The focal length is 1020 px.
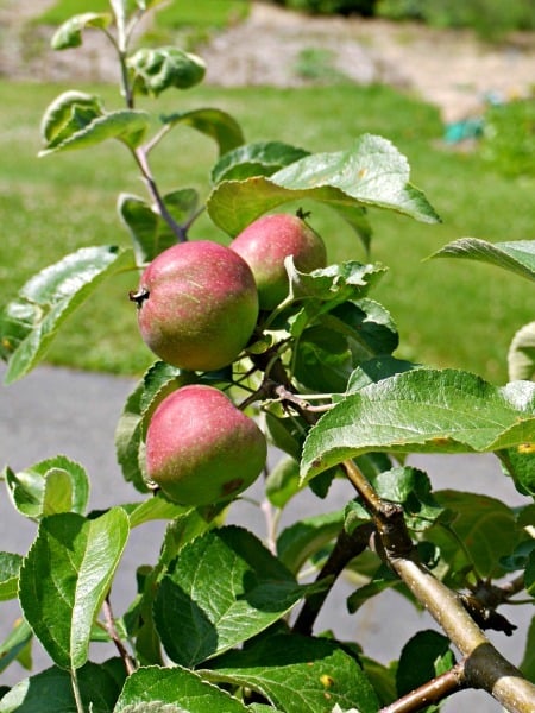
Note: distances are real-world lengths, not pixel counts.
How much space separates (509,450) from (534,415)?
0.05 m

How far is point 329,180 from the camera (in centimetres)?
58

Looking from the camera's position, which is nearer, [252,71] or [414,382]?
[414,382]

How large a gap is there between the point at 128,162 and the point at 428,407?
23.5 feet

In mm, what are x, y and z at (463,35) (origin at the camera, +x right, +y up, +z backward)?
(2253, 3705, -11797)

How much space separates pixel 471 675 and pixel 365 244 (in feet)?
1.11

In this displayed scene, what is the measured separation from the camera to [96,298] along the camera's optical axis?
4.56 m

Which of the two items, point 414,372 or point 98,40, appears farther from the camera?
point 98,40

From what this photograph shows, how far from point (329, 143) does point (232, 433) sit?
7417 millimetres

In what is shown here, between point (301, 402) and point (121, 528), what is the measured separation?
4.3 inches

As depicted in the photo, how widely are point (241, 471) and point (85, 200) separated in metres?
6.05

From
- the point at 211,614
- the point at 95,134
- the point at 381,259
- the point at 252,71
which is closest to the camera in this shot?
the point at 211,614

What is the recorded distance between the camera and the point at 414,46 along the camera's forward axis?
1162 centimetres

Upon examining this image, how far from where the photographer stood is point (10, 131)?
8461 mm

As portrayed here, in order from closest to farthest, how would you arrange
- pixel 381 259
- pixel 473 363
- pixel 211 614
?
pixel 211 614 → pixel 473 363 → pixel 381 259

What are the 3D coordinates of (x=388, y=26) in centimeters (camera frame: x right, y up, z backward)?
(150, 409, -1270)

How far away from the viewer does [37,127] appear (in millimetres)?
8492

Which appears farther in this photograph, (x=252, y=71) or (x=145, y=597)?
(x=252, y=71)

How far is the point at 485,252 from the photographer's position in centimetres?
48

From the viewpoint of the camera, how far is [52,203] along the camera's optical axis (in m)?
6.27

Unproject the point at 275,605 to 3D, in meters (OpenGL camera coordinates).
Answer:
(0.00, -0.13, -0.55)

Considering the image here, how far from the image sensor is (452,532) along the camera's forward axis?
0.58m

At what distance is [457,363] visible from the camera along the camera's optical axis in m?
3.90
